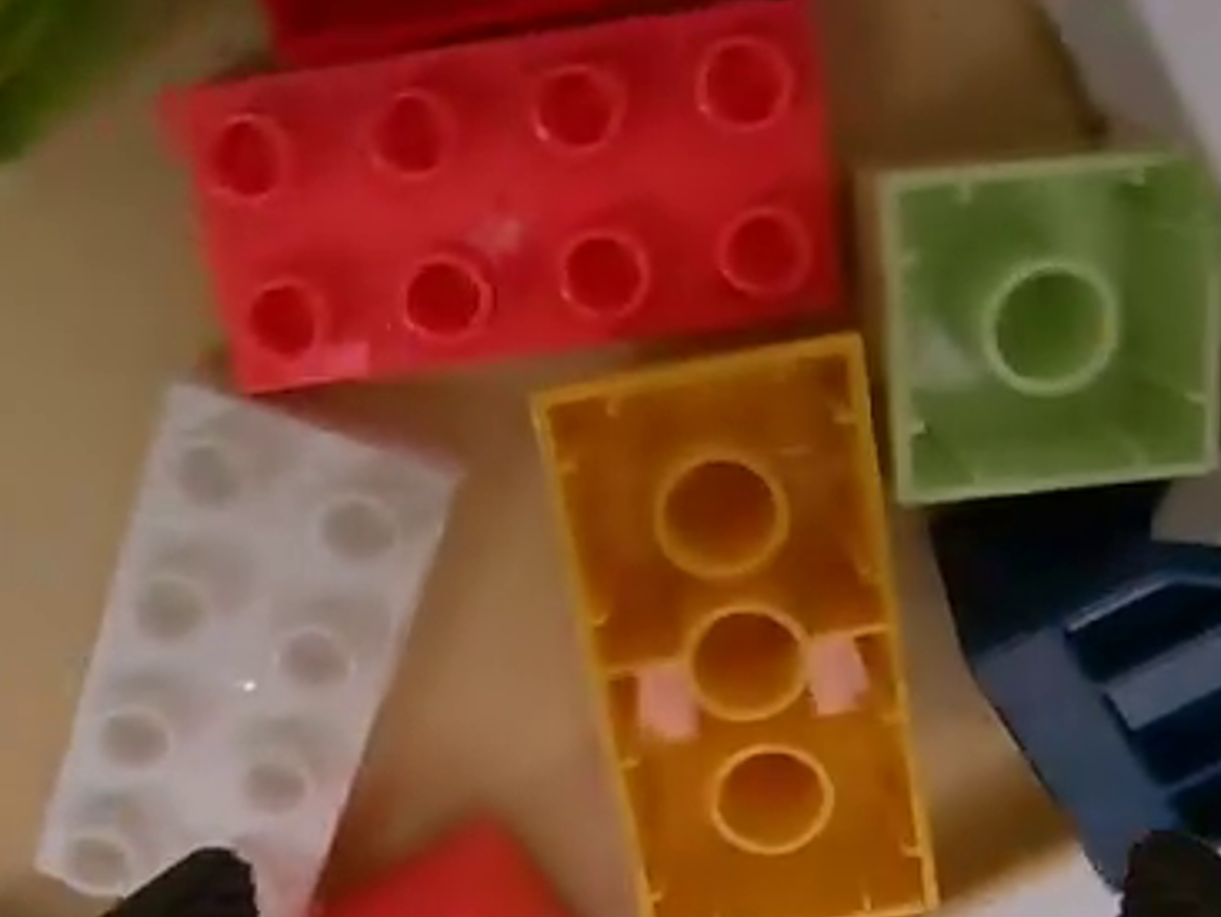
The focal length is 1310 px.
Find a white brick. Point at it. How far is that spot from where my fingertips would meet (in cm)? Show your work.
Where the fingertips would meet: pixel (692, 915), depth: about 9.5 cm
White brick: pixel (241, 648), depth: about 14.4 cm
Forward = object depth - fingertip depth = 14.4 - 9.5 = 4.9 cm
Right of the fingertips: about -5.0 cm
Down from the fingertips: about -1.2 cm
Distance = sqrt(forward^2 + right^2 + down^2) = sqrt(4.9^2 + (-5.0)^2 + (-1.2)^2) = 7.1 cm
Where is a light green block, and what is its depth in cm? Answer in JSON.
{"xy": [1049, 331], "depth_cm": 12.7}
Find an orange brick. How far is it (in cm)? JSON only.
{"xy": [748, 661], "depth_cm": 13.6}
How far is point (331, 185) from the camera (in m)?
0.131
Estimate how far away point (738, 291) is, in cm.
13.4
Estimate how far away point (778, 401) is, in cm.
12.8
